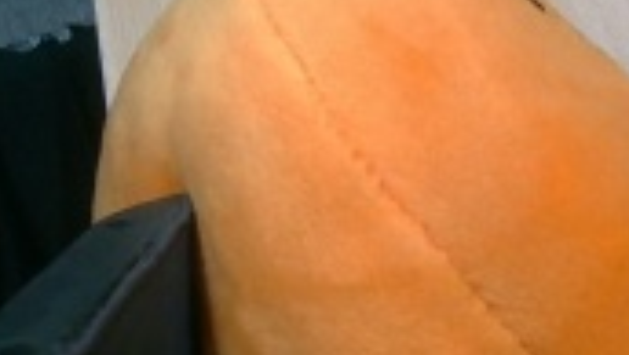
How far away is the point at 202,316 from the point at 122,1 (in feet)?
0.72

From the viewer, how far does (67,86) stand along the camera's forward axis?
14.29 inches

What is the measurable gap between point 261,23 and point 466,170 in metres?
0.03

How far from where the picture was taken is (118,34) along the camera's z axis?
0.931ft

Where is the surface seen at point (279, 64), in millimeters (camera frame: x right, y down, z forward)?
(-4, -13, 94)

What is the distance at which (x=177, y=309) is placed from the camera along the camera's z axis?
0.09 metres

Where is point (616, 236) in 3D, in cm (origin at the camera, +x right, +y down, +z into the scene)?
(3.3, 0.6, 8.3)

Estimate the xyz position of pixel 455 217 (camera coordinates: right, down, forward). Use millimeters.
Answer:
(15, 4, 83)

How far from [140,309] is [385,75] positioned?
36 millimetres

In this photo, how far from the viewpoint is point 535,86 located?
9.1 cm

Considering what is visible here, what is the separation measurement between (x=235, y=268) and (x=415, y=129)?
0.03m

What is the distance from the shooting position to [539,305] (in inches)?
3.14

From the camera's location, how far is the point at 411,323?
82 mm

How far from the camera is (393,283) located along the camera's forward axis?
3.26 inches

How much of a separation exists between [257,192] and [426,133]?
0.065 feet

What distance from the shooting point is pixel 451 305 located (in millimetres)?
81

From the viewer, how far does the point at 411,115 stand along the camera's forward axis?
3.47 inches
